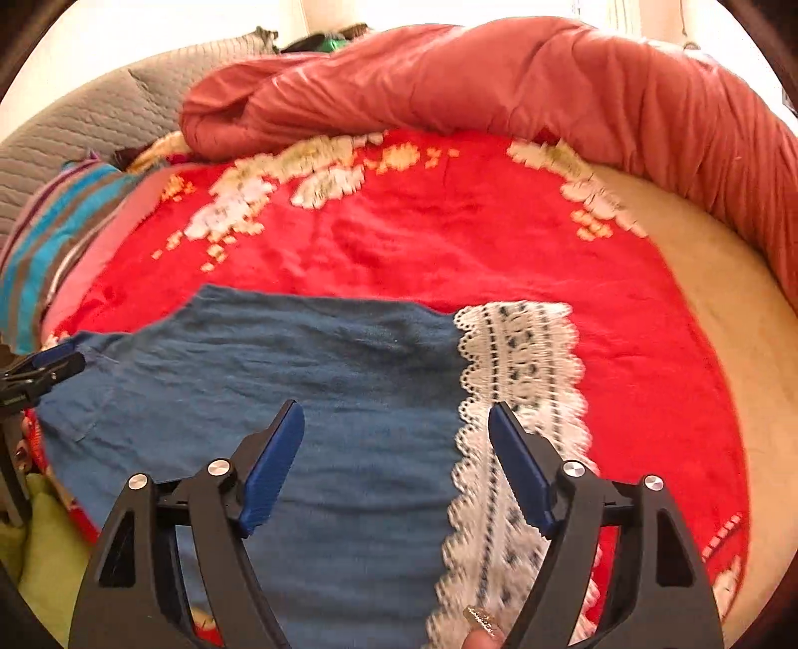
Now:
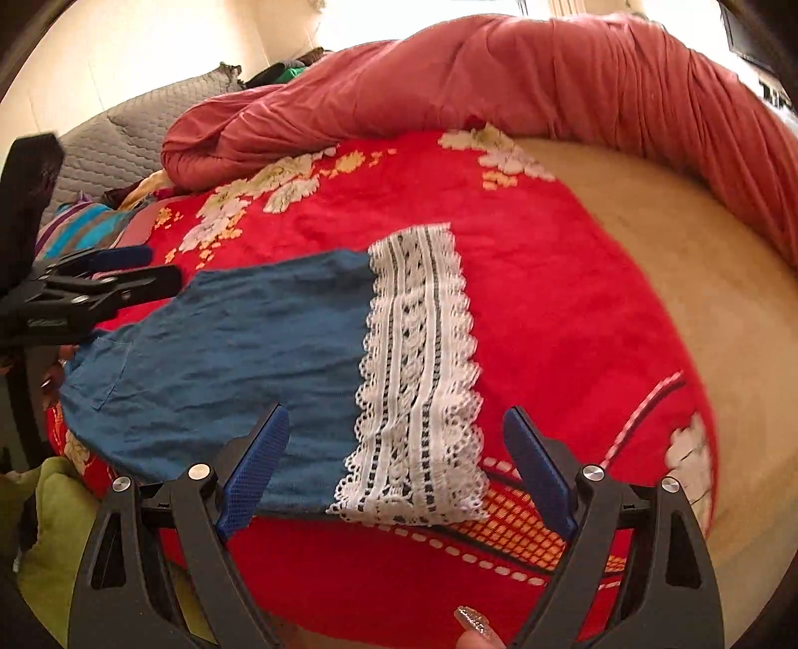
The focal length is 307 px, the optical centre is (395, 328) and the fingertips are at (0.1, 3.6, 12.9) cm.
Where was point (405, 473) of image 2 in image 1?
out of view
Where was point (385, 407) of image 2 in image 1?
[483, 574]
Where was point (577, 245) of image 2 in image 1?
[680, 347]
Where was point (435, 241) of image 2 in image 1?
[552, 335]
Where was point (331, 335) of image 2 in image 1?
[404, 452]
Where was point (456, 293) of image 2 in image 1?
[576, 423]
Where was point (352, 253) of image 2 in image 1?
[427, 312]
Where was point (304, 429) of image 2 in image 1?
[372, 584]
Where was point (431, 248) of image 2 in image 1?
[548, 345]
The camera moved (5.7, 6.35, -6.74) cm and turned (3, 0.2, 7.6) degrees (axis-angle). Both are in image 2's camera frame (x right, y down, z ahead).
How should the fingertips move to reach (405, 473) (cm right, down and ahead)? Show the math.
In image 1: out of view, so can't triangulate
Depth by eye ≈ 11.8 cm
Right of the camera ≈ 0.4 cm
Down from the camera ≈ 6.1 cm
From the fingertips = (right, down, depth) − fingertips = (0.4, 6.1, 11.8) − (0.1, 3.6, 12.9) = (0.3, 2.5, -1.1) cm
Between the fingers? no
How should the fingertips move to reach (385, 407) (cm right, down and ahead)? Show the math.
In image 1: (483, 574)
Lens distortion: too large to triangulate
Depth by eye ≈ 15.8 cm
Right of the camera ≈ -0.6 cm
Down from the camera ≈ 4.2 cm
From the fingertips = (right, down, depth) − fingertips = (-0.6, 4.2, 15.8) − (0.1, 3.6, 12.9) = (-0.7, 0.6, 2.9) cm
Between the fingers? no
